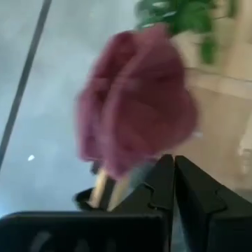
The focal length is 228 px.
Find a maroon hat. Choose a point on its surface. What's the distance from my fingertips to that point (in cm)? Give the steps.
Where the fingertips would meet: pixel (178, 167), depth: about 11.0 cm
Maroon hat: pixel (138, 105), depth: about 27.2 cm
Ahead = object depth - fingertip depth = 27.2 - 11.0 = 16.2 cm
Right of the fingertips: about -3.3 cm
Down from the fingertips: about -4.6 cm
Distance = sqrt(ahead^2 + right^2 + down^2) = sqrt(16.2^2 + (-3.3)^2 + (-4.6)^2) = 17.2 cm
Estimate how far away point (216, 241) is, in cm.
5.5
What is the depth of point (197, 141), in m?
0.440
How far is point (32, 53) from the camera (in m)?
1.652
